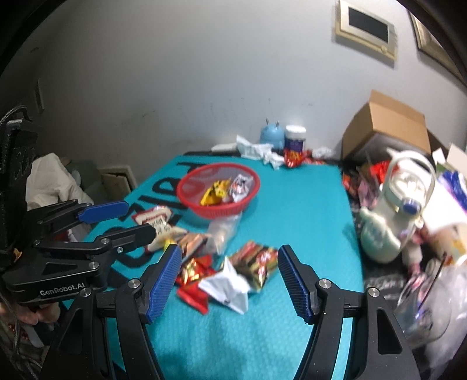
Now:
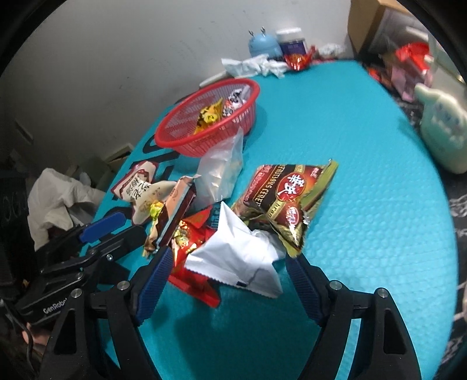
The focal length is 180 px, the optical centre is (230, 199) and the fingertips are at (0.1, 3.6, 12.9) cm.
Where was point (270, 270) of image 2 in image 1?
[244, 295]
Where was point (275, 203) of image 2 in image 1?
[254, 264]
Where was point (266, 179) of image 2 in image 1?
[252, 251]
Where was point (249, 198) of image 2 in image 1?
[241, 258]
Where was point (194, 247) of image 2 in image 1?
[197, 276]
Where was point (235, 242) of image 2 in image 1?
[231, 278]
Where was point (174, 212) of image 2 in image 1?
[190, 253]
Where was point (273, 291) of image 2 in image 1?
[243, 308]
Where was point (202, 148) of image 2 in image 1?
[211, 214]
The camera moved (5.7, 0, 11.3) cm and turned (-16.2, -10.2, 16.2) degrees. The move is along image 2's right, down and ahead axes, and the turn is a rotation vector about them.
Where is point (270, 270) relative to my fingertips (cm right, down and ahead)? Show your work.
Same point in image 1: (244, 295)
Lens distortion: too large to triangulate
Depth ≈ 11.4 cm
Right of the camera ≈ 2.7 cm
Down from the camera ≈ 4.8 cm
Offset = (right, down, depth) − fingertips = (2.7, 4.8, 11.4) − (0.1, 3.6, 12.9) = (2.6, 1.2, -1.5) cm
Would the fingertips close on that exact spot? maybe
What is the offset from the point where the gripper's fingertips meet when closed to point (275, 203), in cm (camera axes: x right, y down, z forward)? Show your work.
Same point in image 1: (254, 264)
Lens distortion: too large to triangulate
Depth ≈ 11.2 cm
Right of the camera = (x − centre x) × depth / focal length = (275 − 230) × 11.2 / 180 = 2.8 cm
Down from the camera = (y − centre y) × depth / focal length = (203 − 199) × 11.2 / 180 = 0.2 cm
Offset = (right, down, depth) − fingertips = (2.8, 0.2, 11.2) − (0.1, 3.6, 12.9) = (2.7, -3.4, -1.7) cm
Would the fingertips close on that exact spot? no
